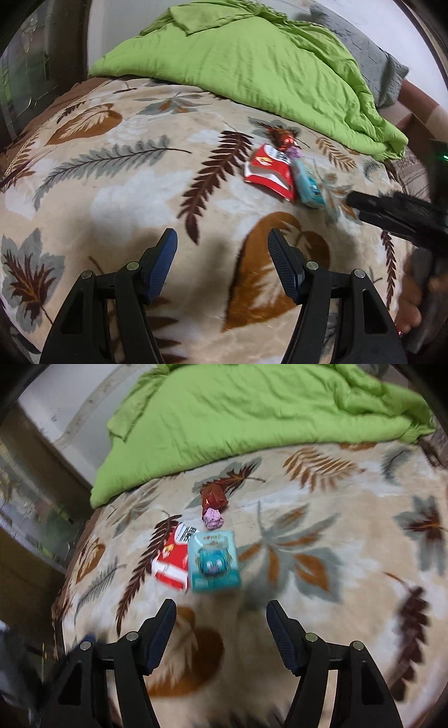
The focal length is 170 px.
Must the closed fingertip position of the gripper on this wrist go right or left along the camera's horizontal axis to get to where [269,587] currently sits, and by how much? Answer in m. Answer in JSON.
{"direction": "right", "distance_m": 0.050}

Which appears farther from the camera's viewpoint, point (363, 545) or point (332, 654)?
point (363, 545)

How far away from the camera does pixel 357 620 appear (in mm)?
112

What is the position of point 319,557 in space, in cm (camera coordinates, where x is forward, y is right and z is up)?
(16.2, 10.5, -0.1)

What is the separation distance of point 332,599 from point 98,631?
35.6cm

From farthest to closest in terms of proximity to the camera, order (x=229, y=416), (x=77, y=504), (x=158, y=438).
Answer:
(x=77, y=504) > (x=158, y=438) > (x=229, y=416)

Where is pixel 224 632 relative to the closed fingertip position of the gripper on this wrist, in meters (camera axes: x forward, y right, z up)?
(0.035, 0.003, -0.039)

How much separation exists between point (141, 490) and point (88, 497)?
771mm

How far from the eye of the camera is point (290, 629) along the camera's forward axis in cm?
8.1

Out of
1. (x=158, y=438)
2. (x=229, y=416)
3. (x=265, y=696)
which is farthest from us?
(x=158, y=438)

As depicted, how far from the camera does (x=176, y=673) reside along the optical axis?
6.05 inches

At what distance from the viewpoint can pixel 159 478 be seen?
1.392ft

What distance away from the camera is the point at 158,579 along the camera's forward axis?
0.24m

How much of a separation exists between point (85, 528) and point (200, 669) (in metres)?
0.71

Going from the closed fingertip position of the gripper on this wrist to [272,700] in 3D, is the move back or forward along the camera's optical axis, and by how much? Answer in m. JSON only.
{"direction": "back", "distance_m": 0.022}

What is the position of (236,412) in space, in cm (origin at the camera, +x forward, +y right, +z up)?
(31.4, 3.9, 36.1)

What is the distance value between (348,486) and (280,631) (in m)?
0.21

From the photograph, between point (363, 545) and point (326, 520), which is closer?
point (363, 545)

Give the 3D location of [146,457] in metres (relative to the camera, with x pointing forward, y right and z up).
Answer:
(0.394, -0.210, 0.283)

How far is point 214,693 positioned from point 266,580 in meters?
0.13

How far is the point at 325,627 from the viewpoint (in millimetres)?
125

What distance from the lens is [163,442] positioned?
1.200 ft

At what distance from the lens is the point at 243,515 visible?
0.24 m

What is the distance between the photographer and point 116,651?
0.06 meters

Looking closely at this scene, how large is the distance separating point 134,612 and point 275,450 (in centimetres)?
39.8

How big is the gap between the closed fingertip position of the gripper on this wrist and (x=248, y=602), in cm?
5.2

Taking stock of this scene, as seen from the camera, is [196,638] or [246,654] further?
[196,638]
